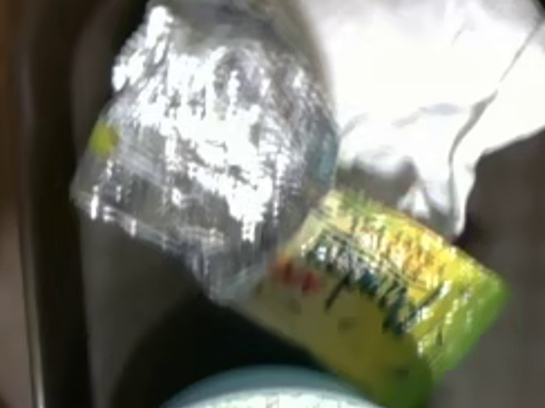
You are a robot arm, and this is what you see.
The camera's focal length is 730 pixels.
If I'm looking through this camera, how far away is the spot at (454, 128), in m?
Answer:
0.219 meters or so.
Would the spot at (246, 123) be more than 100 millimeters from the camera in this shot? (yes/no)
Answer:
Yes
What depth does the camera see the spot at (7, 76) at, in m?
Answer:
0.221 meters from the camera.
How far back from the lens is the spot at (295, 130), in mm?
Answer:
It's about 198 millimeters away.
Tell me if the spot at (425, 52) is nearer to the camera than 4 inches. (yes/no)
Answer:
No
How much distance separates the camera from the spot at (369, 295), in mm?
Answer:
The depth is 222 millimeters.
